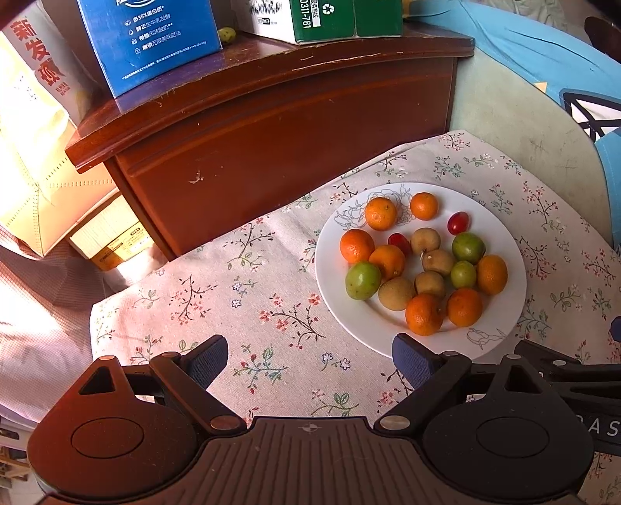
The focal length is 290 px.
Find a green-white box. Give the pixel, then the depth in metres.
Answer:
(329, 19), 0.182 metres

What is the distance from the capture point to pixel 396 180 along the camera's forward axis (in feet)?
1.054

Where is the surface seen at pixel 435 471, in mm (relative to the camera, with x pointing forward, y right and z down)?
(43, 24, 40)

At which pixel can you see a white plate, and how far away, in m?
[341,295], 0.238 m

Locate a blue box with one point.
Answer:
(155,39)

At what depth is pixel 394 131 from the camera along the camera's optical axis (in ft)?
1.121

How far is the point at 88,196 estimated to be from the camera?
0.844 feet

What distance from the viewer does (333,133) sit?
30.0 centimetres

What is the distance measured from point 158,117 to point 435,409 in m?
0.247

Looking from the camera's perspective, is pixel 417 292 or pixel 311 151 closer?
pixel 417 292

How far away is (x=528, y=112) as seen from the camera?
257mm

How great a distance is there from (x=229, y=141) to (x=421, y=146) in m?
0.262

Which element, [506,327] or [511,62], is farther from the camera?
[511,62]

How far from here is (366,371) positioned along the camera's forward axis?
210mm

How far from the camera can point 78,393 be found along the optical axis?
0.057 metres

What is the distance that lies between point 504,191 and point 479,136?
123mm

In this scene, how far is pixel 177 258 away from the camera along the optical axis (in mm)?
300

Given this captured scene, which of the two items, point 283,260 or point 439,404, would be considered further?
point 283,260

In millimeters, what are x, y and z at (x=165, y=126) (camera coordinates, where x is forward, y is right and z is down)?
(191, -118, -115)

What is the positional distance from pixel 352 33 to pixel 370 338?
10.53 inches

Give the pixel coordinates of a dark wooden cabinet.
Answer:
(271, 128)
